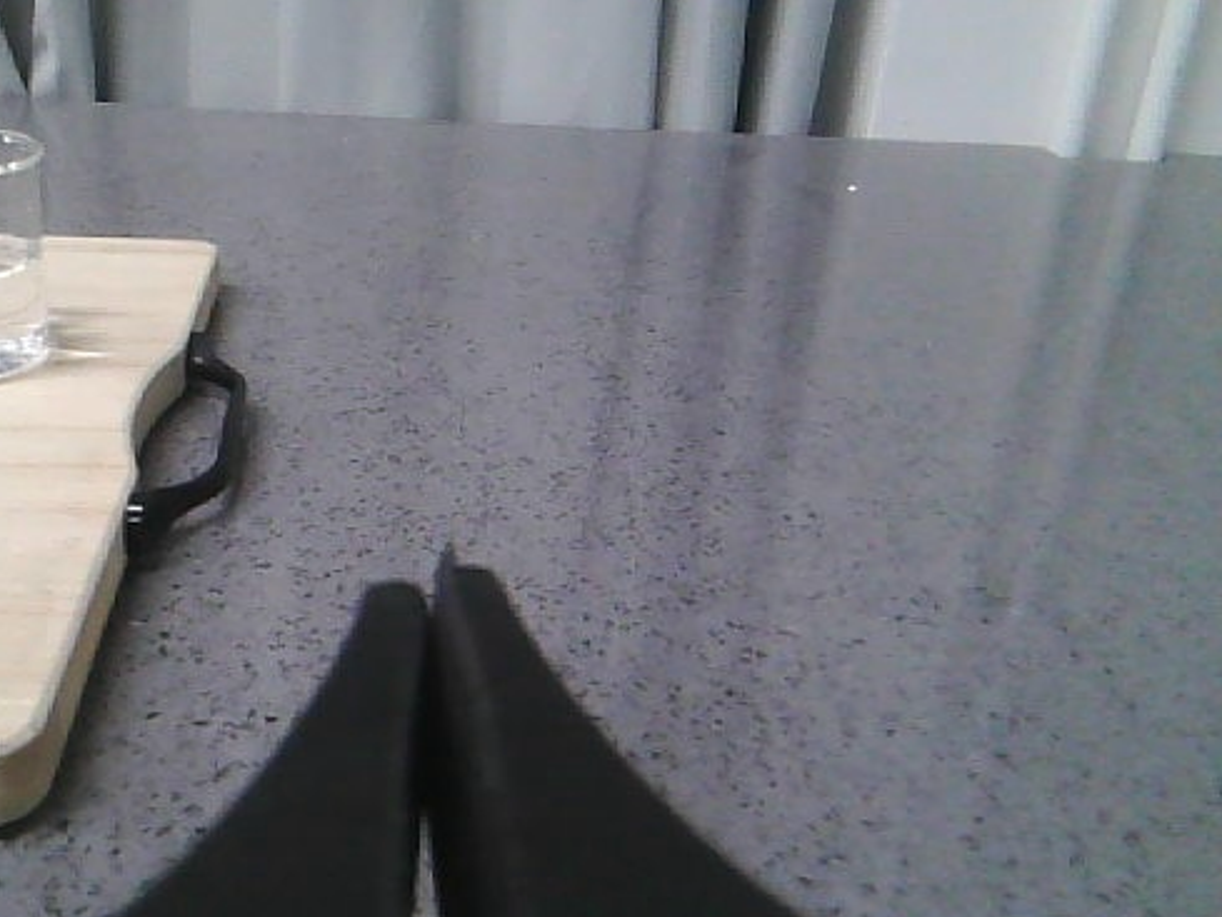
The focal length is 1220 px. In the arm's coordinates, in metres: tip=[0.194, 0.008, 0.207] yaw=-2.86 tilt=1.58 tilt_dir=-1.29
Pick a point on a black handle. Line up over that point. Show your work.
Black handle: at (158, 508)
Where the gripper would land: below the picture
Offset right in the picture ≈ -0.064 m
Offset up in the picture ≈ 0.162 m
Picture right, in the arm's axes = (cos(yaw), sin(yaw)) = (cos(-2.86), sin(-2.86)) = (-0.961, -0.278)
Picture up, in the arm's axes = (-sin(yaw), cos(yaw)) = (0.278, -0.961)
Move = offset right × picture right + offset up × picture up = -0.064 × (-0.961, -0.278) + 0.162 × (0.278, -0.961) = (0.107, -0.138) m
Goal = tip + move = (0.194, 0.008) + (0.107, -0.138) = (0.301, -0.130) m
Distance to move = √(0.107² + (-0.138)²) = 0.175 m
Lined up to begin with (within 0.02 m)? 0.175 ≥ 0.02, so no
